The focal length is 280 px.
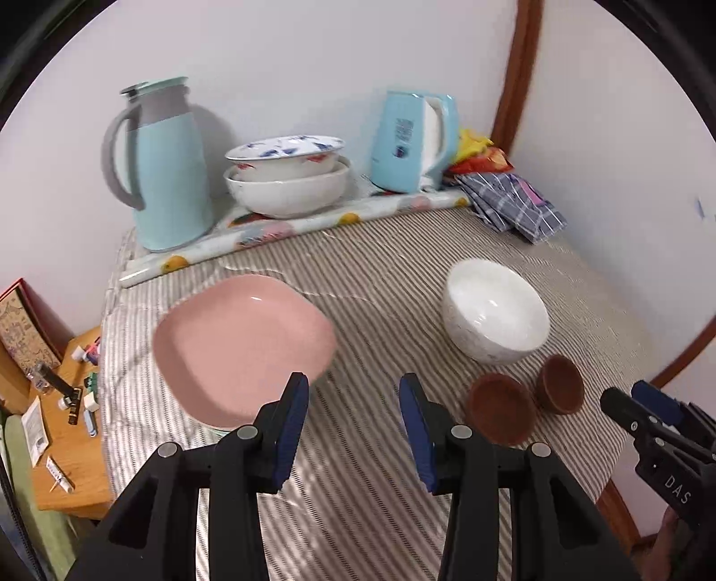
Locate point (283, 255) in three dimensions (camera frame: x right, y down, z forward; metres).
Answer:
(-0.090, -0.071, 0.341)

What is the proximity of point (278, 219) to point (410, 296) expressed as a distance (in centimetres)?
21.9

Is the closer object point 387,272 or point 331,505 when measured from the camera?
point 331,505

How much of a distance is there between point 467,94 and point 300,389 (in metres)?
0.79

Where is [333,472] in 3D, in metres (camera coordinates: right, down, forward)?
(-0.016, 0.125, 0.187)

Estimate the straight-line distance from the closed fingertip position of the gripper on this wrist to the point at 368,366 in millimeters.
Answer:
124

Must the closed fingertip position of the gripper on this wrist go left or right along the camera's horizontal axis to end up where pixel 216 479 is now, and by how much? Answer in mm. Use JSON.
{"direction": "left", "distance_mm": 35}

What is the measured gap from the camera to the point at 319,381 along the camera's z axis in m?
0.24

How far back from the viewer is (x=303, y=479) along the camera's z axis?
0.592 ft

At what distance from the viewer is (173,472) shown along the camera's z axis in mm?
55

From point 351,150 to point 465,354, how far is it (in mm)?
467

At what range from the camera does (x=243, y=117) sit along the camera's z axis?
13.83 inches

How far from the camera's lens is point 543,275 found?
0.39 m

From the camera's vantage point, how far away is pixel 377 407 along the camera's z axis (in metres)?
0.23

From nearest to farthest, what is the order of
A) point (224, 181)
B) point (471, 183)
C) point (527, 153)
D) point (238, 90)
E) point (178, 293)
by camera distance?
point (178, 293), point (238, 90), point (224, 181), point (471, 183), point (527, 153)

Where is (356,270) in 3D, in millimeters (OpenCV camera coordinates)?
(3, -50, 336)

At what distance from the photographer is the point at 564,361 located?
0.24 metres

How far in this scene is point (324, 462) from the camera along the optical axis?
19.2cm

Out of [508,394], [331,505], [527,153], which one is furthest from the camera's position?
[527,153]

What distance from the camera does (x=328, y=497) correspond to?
173 millimetres

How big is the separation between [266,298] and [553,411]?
12.40 inches

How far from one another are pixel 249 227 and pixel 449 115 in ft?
1.16

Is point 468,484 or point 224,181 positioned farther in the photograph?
point 224,181

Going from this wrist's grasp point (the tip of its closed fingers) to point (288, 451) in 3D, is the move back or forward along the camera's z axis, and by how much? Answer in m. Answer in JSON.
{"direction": "back", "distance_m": 0.053}

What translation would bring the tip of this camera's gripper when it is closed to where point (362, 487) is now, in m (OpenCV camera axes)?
(0.007, 0.102, 0.050)

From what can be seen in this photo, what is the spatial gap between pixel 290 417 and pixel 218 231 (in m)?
0.35

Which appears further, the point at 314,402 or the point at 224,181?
the point at 224,181
